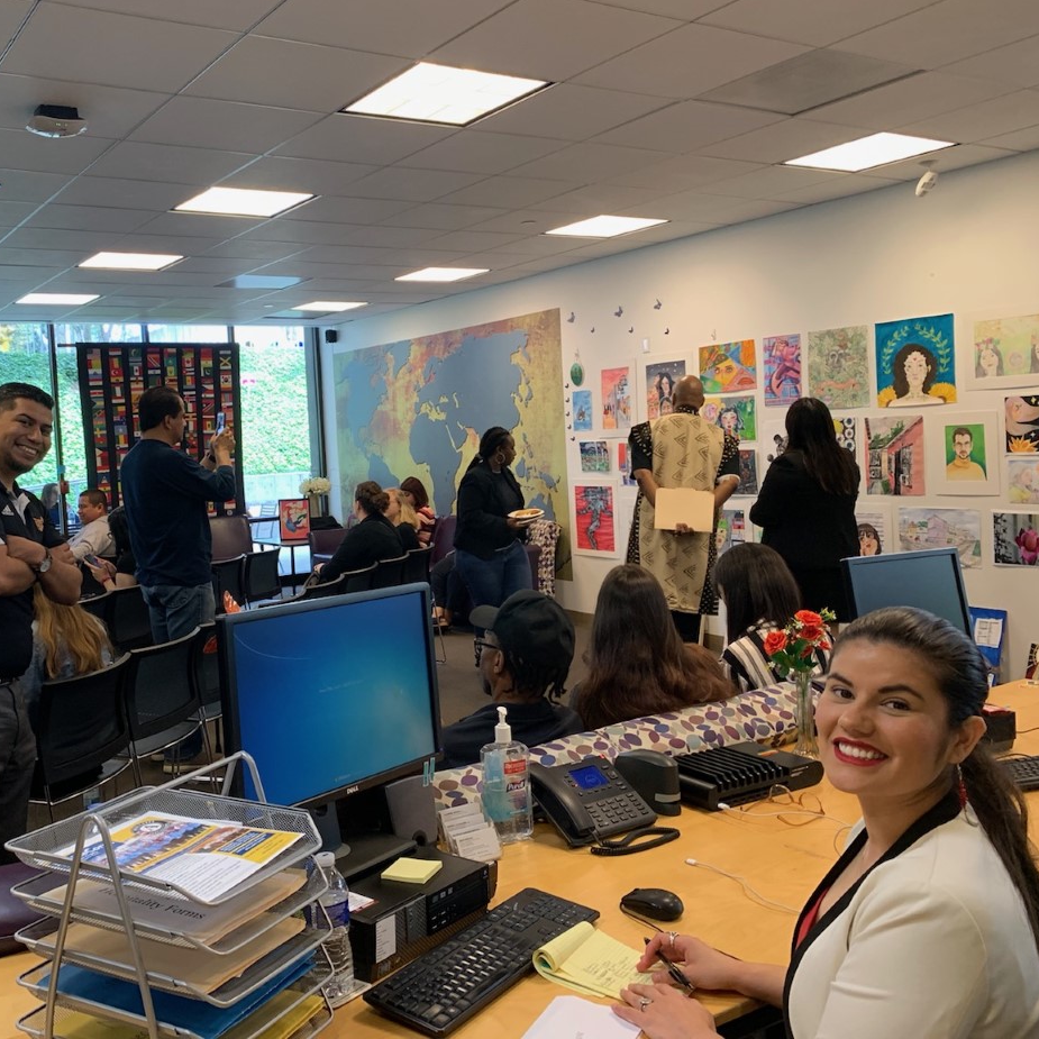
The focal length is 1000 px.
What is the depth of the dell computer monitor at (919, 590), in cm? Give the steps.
Endpoints: (849, 591), (966, 591)
Real size ≈ 33.0 cm
Apparent size = 966 − 849 = 117 px
Depth = focal length × real size ÷ apparent size = 1000 × 33.0 ÷ 117 = 282.1 cm
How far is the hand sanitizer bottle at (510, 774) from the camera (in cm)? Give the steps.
Endpoints: (500, 706), (509, 843)
Real size ≈ 27.9 cm
Apparent size = √((509 − 500)² + (843 − 706)²) = 137 px
Depth = focal length × real size ÷ apparent size = 1000 × 27.9 ÷ 137 = 203.6 cm
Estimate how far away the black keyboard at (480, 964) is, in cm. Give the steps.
Endpoints: (394, 1022), (574, 902)
Real size ≈ 33.1 cm
Apparent size = √((574 − 394)² + (1022 − 902)²) = 216 px
Depth = focal length × real size ÷ apparent size = 1000 × 33.1 ÷ 216 = 153.2 cm
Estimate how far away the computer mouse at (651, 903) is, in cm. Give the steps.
Endpoints: (619, 902), (684, 907)
Real size ≈ 11.1 cm
Apparent size = √((684 − 619)² + (907 − 902)²) = 65 px
Depth = focal length × real size ÷ apparent size = 1000 × 11.1 ÷ 65 = 170.8 cm
